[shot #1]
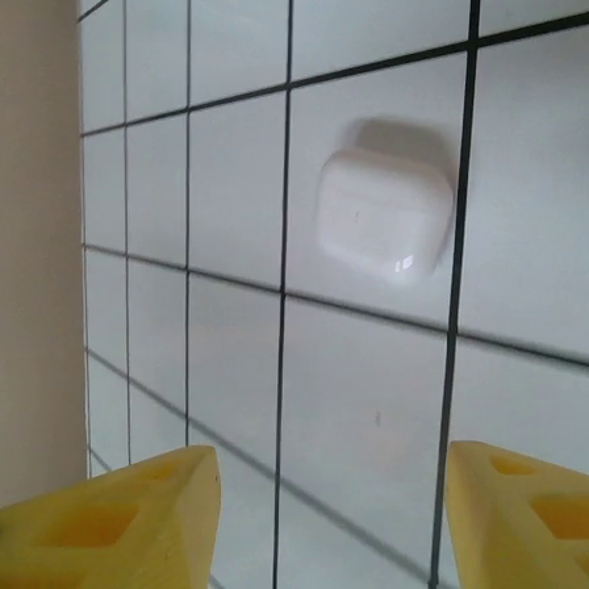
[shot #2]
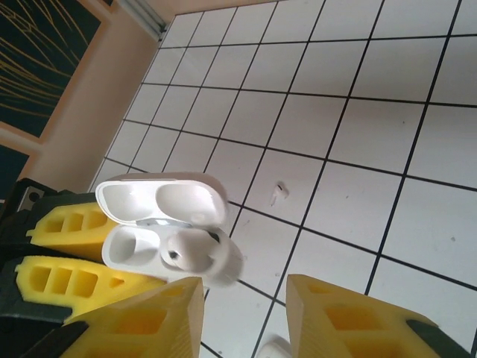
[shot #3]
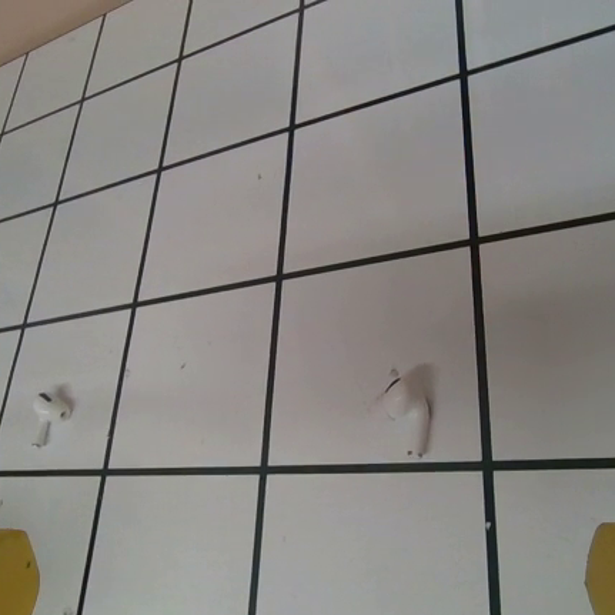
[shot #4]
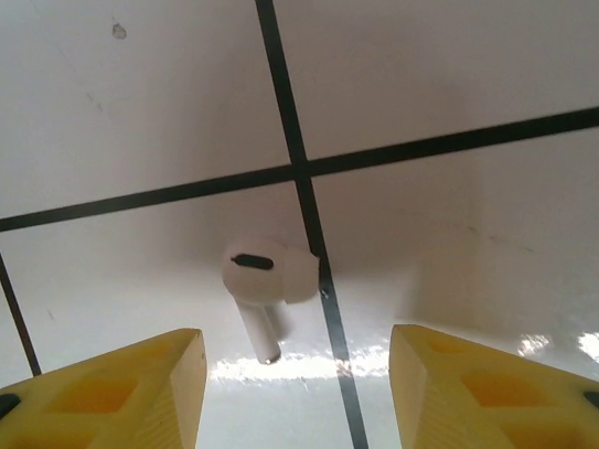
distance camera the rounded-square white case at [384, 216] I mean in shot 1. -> About 18.8 cm.
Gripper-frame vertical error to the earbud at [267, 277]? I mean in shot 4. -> 0.5 cm up.
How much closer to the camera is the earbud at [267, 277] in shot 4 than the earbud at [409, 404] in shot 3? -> 13.3 cm.
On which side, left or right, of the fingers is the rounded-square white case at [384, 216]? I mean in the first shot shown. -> Right.
